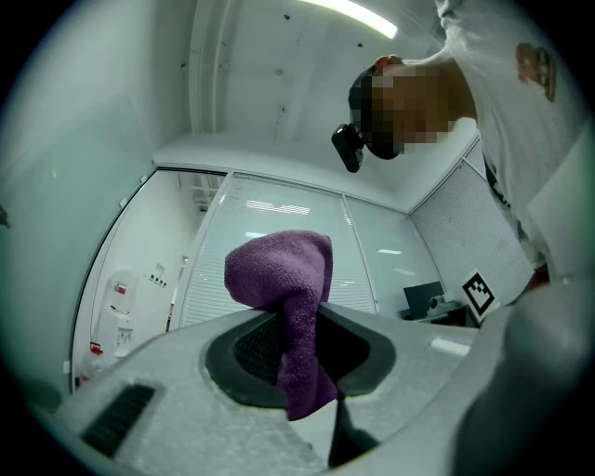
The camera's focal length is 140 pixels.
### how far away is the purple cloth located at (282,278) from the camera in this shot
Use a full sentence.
The z-distance from the camera to the purple cloth located at (282,278) is 8.9 cm.

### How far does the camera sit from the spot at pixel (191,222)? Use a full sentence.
From the viewpoint of this photo, the spot at pixel (191,222) is 247.0 cm away.

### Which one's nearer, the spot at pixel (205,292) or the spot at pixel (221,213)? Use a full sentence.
In the comparison between the spot at pixel (205,292) and the spot at pixel (221,213), the closer to the camera is the spot at pixel (205,292).

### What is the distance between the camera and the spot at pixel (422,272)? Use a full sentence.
The distance between the lens and the spot at pixel (422,272) is 127.1 cm.

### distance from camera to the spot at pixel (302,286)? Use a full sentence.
The spot at pixel (302,286) has a depth from the camera of 8.5 cm.

